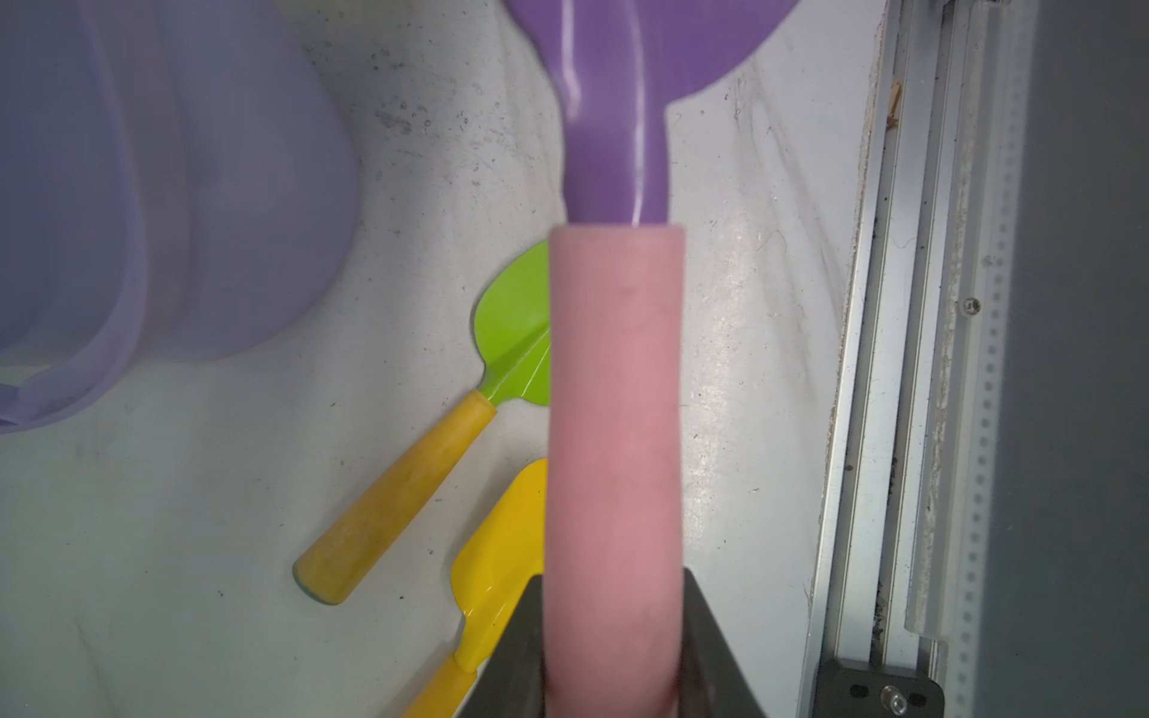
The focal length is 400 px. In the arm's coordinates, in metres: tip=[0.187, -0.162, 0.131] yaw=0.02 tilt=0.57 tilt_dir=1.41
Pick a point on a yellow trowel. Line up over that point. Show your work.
Yellow trowel: pixel (500, 557)
Where the gripper would land: (585, 585)
Gap right in the picture ≈ -0.031 m
Gap up in the picture ≈ -0.032 m (measured in the arm's xy plane; from this camera angle, the point appears above the landing spot)
Picture right, in the arm's axes = (cos(yaw), sin(yaw)) = (cos(0.02), sin(0.02)) = (1.000, 0.020)
Picture up, in the arm's axes = (-sin(yaw), cos(yaw)) = (-0.020, 1.000)
Move = gap right · picture right + gap up · picture up = -0.031 · (1.000, 0.020) + (-0.032) · (-0.020, 1.000) = (-0.030, -0.033) m
Target = tip + move = (0.187, -0.162) + (-0.030, -0.033) = (0.157, -0.195) m
Distance to move = √((-0.030)² + (-0.033)²) = 0.045 m
Lined up to begin with (within 0.02 m)? 0.045 ≥ 0.02, so no
